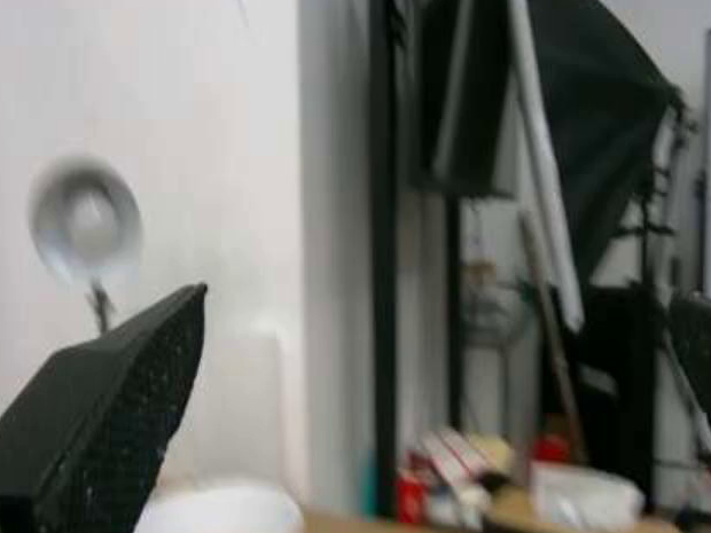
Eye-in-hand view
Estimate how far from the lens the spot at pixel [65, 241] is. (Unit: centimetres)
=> In camera coordinates, the spot at pixel [65, 241] has a depth of 70.6 cm.
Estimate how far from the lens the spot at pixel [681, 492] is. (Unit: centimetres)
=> In camera coordinates, the spot at pixel [681, 492] has a depth of 235.9 cm.
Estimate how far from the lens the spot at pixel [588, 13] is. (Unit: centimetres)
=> In camera coordinates, the spot at pixel [588, 13] has a depth of 121.5 cm.
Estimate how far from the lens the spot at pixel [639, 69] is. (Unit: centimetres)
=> In camera coordinates, the spot at pixel [639, 69] has a depth of 124.0 cm.
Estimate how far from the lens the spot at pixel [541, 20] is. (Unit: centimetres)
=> In camera coordinates, the spot at pixel [541, 20] has a depth of 119.0 cm.
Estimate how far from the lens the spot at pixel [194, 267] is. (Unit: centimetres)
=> In camera coordinates, the spot at pixel [194, 267] has a depth of 98.3 cm.
